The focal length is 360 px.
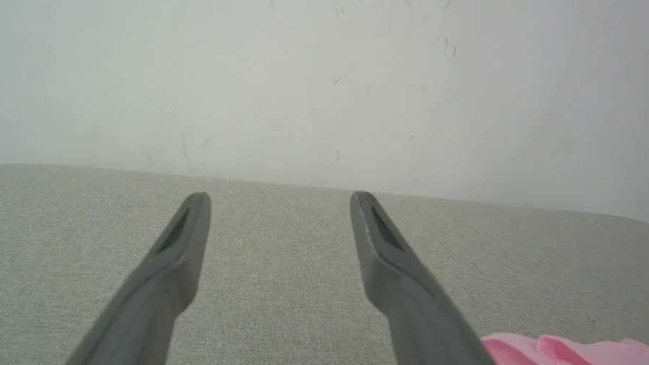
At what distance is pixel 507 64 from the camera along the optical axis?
0.600 m

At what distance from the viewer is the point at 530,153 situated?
0.697 meters

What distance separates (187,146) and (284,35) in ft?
0.795

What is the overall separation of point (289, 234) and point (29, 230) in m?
0.236

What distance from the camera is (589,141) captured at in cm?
70.6

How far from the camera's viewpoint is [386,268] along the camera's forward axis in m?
0.080

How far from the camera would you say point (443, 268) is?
358 mm

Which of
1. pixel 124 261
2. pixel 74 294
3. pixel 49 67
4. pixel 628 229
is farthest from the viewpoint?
pixel 628 229

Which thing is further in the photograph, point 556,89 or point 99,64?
point 556,89

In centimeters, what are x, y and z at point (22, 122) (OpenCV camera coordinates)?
(-48.0, -9.3, 51.9)

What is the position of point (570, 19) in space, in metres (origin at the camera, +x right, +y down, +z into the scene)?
(0.391, -0.259, 0.578)

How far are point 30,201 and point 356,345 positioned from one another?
0.345m

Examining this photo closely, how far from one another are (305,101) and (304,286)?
353mm

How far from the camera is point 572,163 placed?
0.726 m

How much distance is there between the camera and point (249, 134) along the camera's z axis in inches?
23.29

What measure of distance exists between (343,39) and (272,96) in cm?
14.0

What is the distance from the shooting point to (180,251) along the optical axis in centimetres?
7.9

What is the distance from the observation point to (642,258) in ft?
1.543

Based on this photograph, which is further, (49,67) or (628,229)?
(628,229)

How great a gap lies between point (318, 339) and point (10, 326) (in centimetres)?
20.2

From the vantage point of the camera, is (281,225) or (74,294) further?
(281,225)

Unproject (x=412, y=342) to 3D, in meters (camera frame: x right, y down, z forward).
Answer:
(0.015, 0.029, 0.069)

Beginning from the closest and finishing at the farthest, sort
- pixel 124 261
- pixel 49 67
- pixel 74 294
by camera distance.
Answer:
pixel 74 294, pixel 124 261, pixel 49 67
